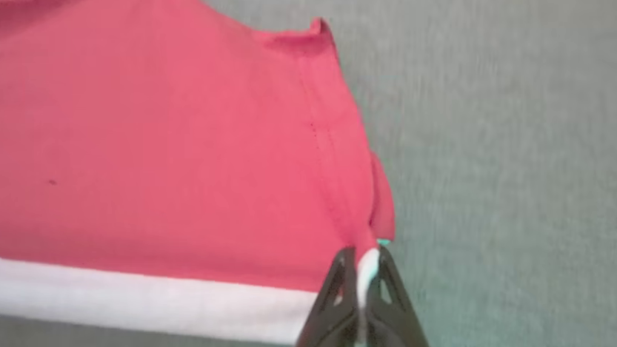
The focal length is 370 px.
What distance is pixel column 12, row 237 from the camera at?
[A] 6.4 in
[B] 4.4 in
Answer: A
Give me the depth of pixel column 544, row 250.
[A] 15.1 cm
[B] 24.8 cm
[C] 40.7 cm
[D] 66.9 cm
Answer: A
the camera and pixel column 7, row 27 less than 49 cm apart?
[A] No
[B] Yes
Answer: B
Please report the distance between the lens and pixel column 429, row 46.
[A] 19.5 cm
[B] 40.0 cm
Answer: A
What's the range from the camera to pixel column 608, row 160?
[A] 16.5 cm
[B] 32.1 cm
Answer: A
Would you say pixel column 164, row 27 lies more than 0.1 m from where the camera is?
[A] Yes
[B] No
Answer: A
